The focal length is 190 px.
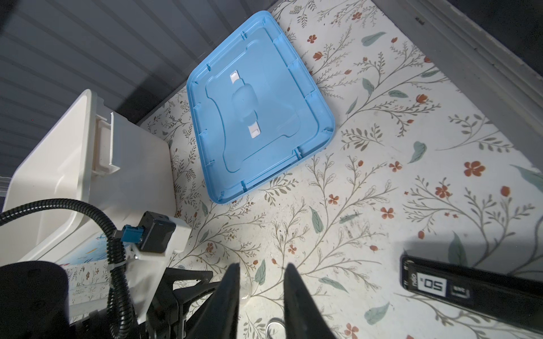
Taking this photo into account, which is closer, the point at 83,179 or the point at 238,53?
the point at 83,179

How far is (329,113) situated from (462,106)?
0.145 metres

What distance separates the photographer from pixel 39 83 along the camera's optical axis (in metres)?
0.437

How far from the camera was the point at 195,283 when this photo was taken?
294 millimetres

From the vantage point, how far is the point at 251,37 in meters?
0.412

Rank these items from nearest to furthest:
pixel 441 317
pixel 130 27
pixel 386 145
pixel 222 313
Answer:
pixel 222 313 → pixel 441 317 → pixel 386 145 → pixel 130 27

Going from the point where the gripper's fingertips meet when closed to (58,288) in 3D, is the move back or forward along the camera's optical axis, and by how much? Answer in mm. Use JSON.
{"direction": "forward", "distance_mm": 41}

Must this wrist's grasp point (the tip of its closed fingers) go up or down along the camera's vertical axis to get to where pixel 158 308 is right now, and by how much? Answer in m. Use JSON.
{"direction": "down", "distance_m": 0.089}

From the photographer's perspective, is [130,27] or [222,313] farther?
[130,27]

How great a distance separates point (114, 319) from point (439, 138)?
37.5 cm

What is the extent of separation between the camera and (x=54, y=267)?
145 millimetres

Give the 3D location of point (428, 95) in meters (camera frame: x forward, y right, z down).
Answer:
(0.237, 0.208, -0.081)

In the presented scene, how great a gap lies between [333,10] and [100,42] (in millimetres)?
479

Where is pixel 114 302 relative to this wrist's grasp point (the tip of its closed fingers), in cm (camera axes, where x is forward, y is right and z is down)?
(7.3, -12.8, 6.4)

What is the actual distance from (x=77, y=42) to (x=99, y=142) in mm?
273

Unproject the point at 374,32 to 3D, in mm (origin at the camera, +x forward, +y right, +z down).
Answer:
(290, 173, -191)

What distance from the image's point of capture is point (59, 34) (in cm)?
37.6

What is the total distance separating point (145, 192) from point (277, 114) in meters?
0.266

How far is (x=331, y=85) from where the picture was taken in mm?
302

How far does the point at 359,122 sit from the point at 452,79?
10.8 centimetres

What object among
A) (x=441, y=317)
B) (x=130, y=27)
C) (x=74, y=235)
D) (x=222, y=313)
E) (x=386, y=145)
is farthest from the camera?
(x=130, y=27)

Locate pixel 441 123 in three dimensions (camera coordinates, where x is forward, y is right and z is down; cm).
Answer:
(22.3, 21.2, -4.6)

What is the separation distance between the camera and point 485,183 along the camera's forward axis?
0.194m

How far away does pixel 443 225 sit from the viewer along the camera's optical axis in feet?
0.658

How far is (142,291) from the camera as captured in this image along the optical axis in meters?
0.190

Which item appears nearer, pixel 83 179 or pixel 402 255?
pixel 402 255

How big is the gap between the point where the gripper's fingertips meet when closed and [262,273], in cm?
21.0
